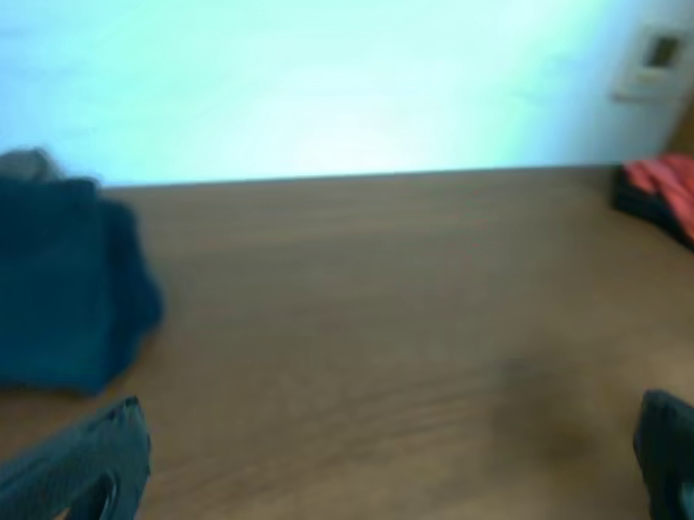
(1) By how much should the gripper move forward to bring its tips level with the navy garment at <30, 309>?
(A) 220 millimetres (B) 110 millimetres (C) 28 millimetres (D) 55 millimetres
Solution: (A)
(2) From the jaws, how far left or right is the navy garment at <30, 309>?
(A) right 254 millimetres (B) left 254 millimetres
Solution: (B)
